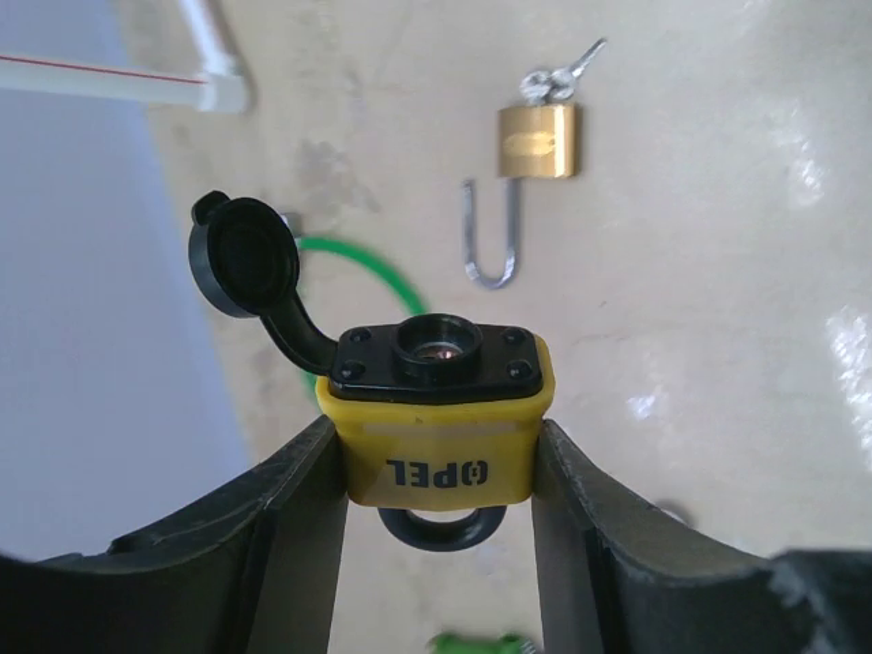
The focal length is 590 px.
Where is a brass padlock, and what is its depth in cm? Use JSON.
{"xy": [538, 143], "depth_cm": 37.9}
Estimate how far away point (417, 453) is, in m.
0.12
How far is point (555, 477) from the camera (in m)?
0.10
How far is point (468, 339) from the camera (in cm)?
12.9
